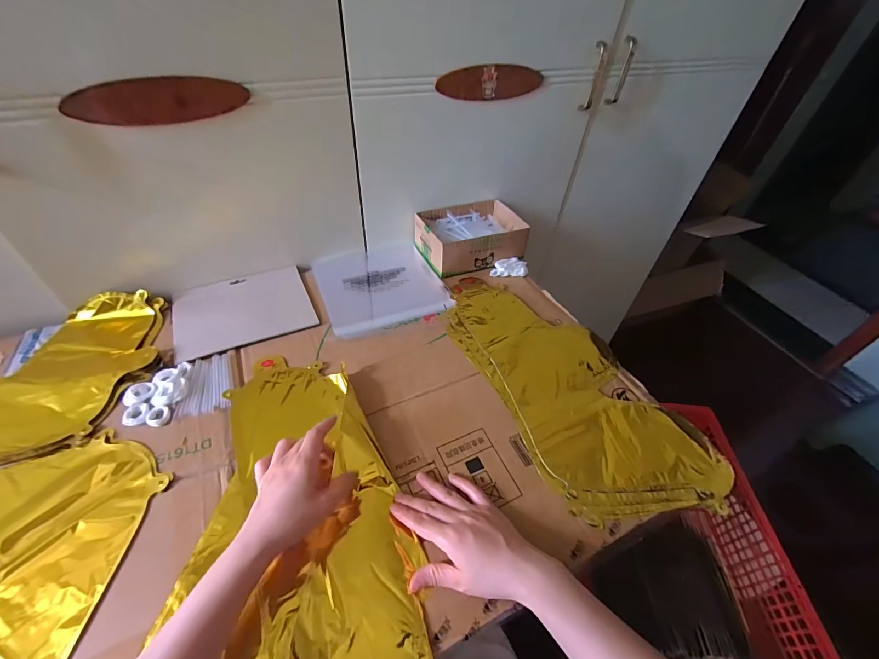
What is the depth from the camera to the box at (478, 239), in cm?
72.7
